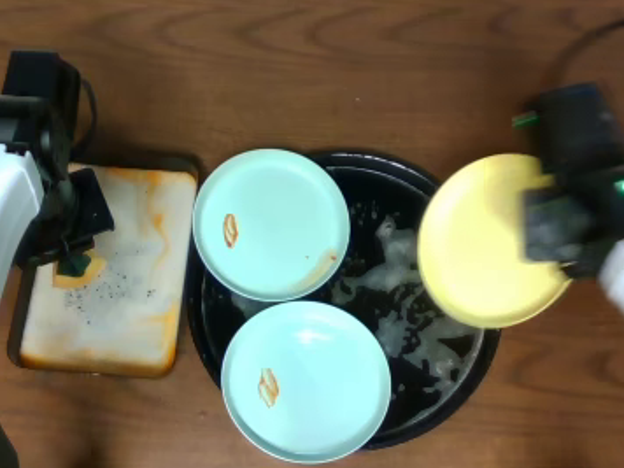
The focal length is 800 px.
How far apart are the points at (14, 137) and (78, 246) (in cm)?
21.3
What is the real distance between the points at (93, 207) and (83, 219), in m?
0.015
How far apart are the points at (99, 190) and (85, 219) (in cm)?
3.2
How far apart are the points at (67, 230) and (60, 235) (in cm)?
0.8
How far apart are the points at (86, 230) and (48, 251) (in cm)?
3.9
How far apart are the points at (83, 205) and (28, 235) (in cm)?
5.6
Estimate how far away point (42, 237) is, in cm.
70.8
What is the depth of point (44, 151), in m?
0.572
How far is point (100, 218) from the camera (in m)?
0.735
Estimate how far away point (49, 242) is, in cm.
72.2
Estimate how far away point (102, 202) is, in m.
0.740
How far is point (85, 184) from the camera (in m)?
0.745
